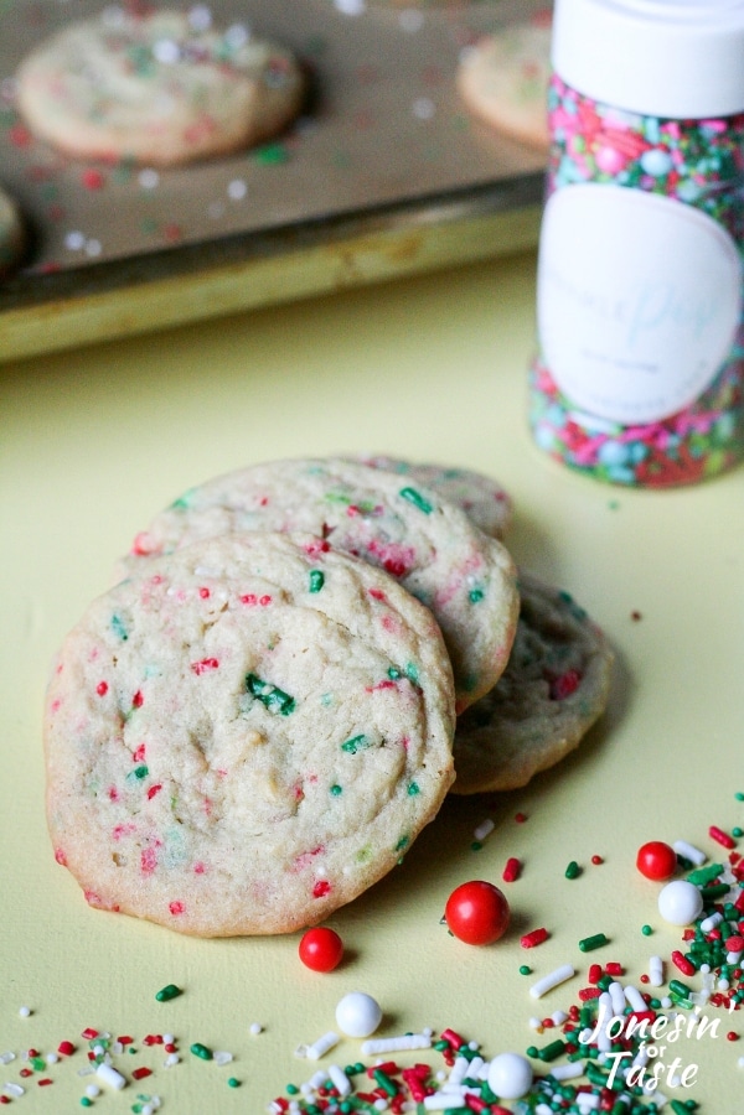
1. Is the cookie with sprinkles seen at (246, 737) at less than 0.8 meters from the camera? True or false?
true
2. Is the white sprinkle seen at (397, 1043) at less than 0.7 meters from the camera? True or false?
true
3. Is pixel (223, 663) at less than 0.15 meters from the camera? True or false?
false
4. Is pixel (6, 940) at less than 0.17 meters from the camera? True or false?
false
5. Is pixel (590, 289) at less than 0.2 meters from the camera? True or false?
false
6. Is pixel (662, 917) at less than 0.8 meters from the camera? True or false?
true
